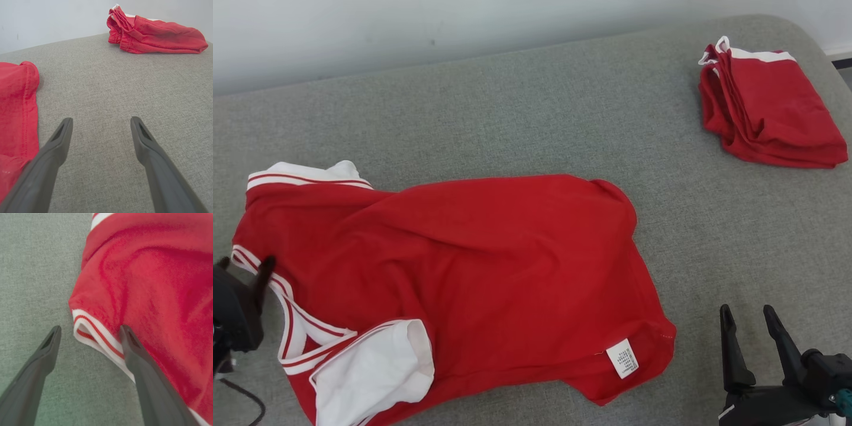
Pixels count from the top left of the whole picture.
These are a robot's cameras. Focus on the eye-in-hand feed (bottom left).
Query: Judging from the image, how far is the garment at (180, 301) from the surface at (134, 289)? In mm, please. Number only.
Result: 44
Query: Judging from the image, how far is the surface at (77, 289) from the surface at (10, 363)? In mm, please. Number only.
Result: 76
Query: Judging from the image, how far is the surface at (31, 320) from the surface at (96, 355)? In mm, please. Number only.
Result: 61
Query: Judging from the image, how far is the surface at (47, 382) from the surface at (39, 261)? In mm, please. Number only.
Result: 114
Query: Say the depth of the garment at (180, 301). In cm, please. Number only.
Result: 13.3
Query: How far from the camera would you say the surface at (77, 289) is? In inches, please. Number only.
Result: 4.4
